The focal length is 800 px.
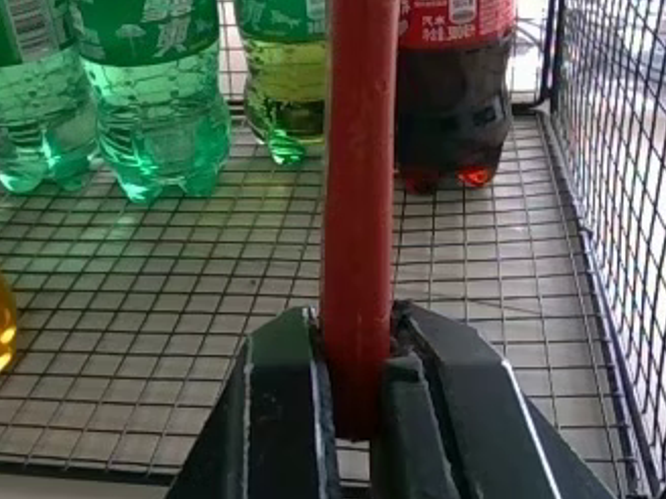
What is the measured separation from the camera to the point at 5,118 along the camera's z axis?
13.34 inches

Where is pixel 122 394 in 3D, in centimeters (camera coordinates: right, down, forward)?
(-6.8, 4.7, 25.2)

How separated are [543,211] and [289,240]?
0.104 m

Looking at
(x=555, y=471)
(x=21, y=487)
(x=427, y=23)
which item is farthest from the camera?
(x=427, y=23)

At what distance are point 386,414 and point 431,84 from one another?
25.6 cm

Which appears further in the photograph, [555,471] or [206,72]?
[206,72]

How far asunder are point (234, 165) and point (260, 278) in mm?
97

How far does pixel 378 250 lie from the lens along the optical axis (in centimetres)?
8.0

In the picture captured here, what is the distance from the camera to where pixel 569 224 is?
12.69 inches

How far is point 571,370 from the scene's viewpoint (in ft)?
0.823

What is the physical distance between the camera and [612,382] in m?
0.244

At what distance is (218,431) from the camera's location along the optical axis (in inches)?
2.85

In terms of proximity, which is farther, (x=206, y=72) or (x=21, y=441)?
(x=206, y=72)

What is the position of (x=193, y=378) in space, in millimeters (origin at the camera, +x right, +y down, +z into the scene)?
(-45, 42, 256)

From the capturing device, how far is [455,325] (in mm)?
86

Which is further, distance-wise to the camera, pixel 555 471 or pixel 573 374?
pixel 573 374

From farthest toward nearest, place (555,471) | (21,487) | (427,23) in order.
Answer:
1. (427,23)
2. (21,487)
3. (555,471)

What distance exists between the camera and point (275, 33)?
0.330m

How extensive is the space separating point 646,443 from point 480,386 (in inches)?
6.63

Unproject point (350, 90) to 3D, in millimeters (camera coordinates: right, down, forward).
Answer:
(2, -15, 77)

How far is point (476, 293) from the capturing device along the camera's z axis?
289 mm

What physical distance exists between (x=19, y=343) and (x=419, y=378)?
0.766ft
